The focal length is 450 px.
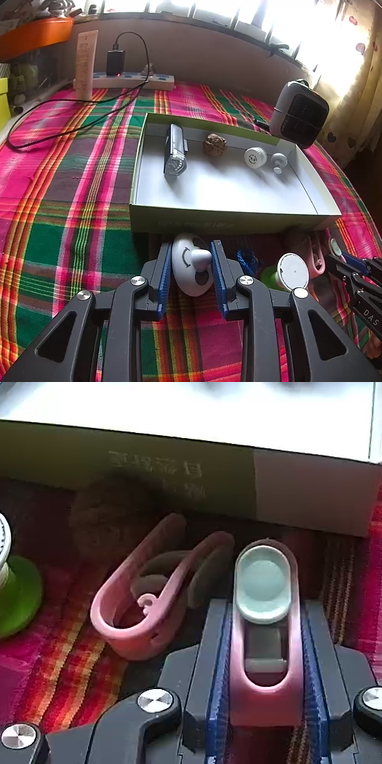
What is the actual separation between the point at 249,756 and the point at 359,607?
0.184 feet

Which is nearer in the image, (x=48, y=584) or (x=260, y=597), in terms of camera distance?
(x=260, y=597)

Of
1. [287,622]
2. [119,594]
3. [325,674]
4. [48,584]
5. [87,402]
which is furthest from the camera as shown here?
[87,402]

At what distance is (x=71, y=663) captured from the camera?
0.14m

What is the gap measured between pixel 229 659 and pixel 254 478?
0.06 metres

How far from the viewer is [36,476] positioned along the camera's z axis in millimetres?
175

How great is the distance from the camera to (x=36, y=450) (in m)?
0.16

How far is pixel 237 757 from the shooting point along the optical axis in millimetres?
115

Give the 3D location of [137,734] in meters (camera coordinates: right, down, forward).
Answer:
(-0.010, 0.029, 0.076)

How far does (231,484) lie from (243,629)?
1.98 inches

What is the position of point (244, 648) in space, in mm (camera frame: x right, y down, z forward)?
(13, 19, 109)

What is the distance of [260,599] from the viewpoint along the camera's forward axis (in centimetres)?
11.2

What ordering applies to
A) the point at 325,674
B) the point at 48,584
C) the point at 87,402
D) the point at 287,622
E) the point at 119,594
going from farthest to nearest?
the point at 87,402 > the point at 48,584 > the point at 119,594 > the point at 287,622 > the point at 325,674

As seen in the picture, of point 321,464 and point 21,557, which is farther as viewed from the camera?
point 21,557

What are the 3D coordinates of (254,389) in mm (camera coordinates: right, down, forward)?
(28, -84, 191)

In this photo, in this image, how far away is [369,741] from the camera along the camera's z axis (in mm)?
74

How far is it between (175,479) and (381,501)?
74 mm

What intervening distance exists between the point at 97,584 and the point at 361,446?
0.371 ft

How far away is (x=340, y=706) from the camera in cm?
7.8

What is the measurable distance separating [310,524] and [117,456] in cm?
6.8

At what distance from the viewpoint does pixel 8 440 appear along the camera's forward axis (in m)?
0.16

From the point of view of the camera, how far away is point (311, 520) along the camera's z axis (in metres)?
0.14

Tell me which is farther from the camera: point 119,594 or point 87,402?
point 87,402
